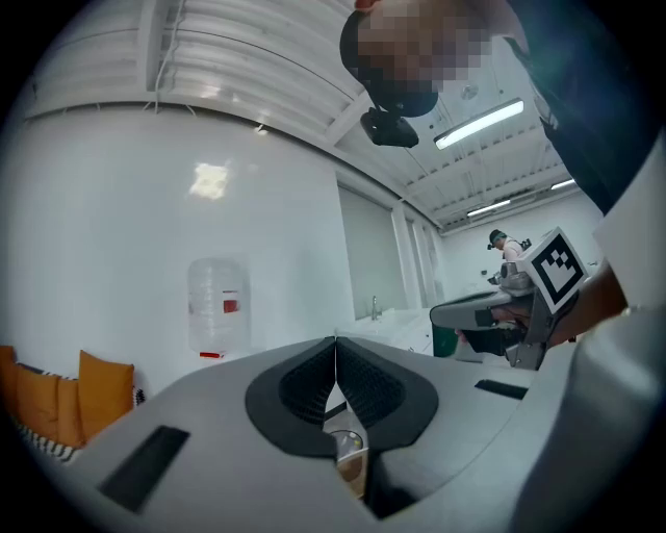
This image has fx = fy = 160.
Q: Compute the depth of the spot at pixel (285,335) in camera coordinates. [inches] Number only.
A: 40.6
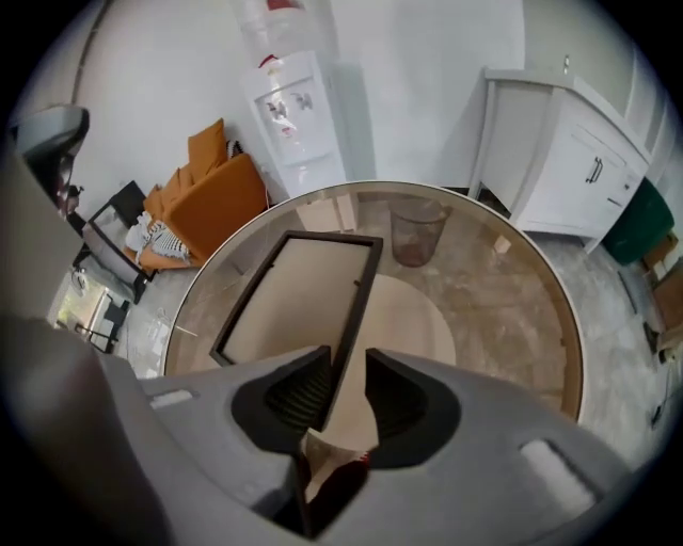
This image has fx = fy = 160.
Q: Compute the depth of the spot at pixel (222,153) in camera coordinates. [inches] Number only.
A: 28.6
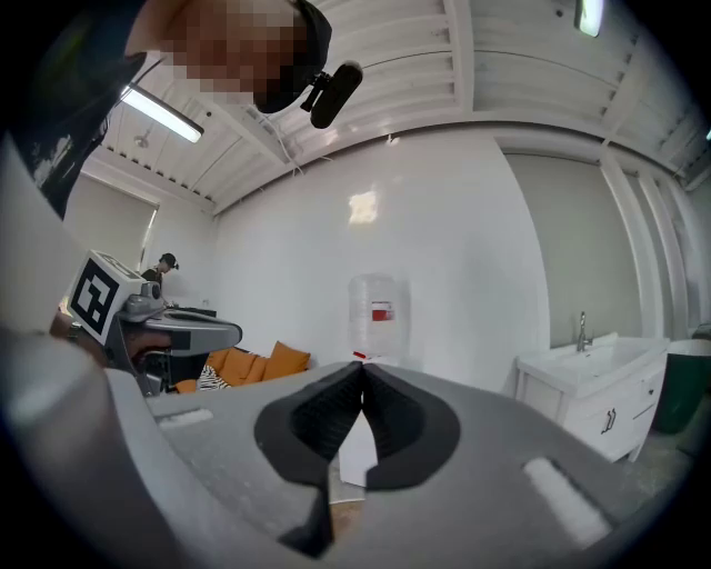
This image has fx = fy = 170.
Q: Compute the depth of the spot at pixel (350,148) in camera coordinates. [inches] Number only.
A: 61.9
